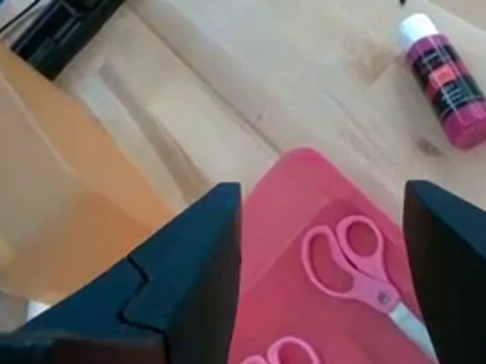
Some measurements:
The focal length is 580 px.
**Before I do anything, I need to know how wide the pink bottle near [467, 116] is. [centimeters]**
3.1

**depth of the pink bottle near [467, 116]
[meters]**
0.362

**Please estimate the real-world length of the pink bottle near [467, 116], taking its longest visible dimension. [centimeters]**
10.3

